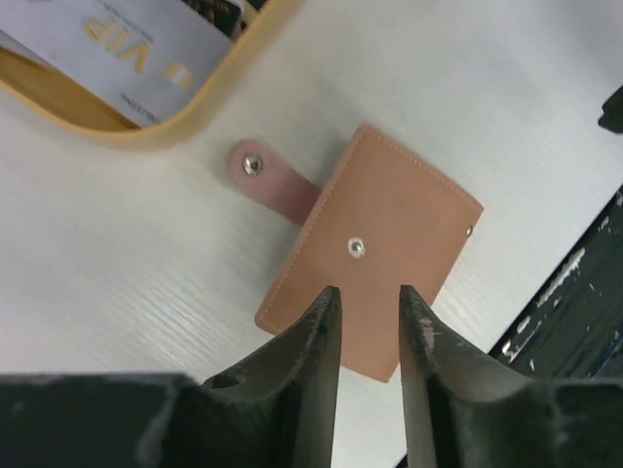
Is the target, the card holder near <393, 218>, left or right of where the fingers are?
right

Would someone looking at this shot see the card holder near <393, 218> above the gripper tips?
yes

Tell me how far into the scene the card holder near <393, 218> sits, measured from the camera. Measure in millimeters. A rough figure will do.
208

